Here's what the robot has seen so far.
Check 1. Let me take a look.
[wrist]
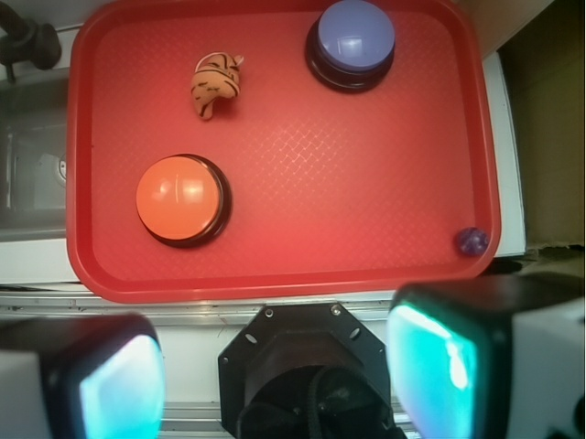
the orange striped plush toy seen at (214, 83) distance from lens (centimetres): 27.2
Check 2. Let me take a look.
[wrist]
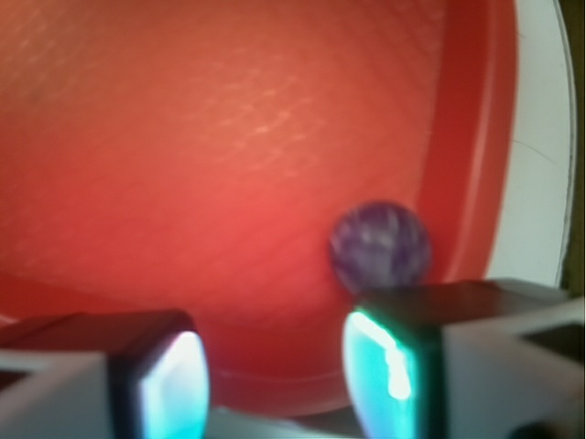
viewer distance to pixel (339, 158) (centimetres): 10.1
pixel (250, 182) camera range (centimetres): 9.9
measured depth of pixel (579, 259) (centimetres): 9.8
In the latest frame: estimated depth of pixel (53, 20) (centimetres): 9.6
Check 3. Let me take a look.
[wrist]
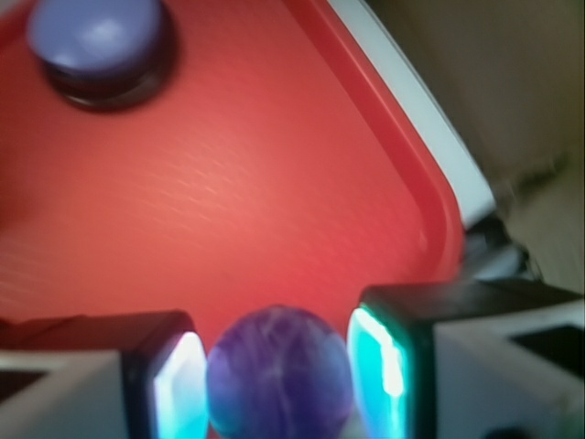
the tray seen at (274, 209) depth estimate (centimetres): 18.7
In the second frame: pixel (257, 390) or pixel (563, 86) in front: pixel (257, 390)
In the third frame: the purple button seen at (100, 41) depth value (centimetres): 15.6
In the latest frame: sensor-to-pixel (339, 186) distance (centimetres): 19.4
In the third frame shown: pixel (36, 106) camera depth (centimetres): 17.7
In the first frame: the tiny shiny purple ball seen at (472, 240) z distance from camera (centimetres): 27.9
